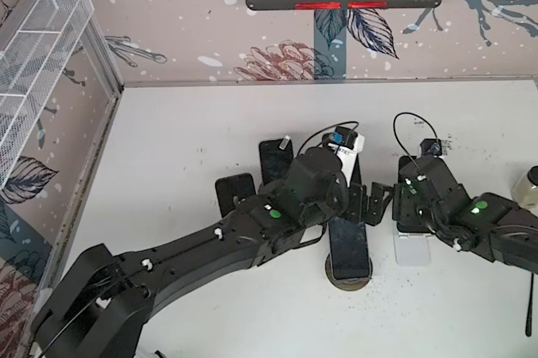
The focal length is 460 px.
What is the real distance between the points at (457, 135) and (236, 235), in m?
0.719
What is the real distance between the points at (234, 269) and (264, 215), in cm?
8.4
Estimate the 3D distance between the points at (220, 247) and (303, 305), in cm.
39.2
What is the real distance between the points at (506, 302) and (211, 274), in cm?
60.6
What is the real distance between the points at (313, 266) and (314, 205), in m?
0.291
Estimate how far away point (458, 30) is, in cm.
117.3
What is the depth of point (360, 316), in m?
0.851
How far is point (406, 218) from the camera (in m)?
0.782
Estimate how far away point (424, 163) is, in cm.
67.3
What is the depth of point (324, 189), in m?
0.637
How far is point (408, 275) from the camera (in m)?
0.894
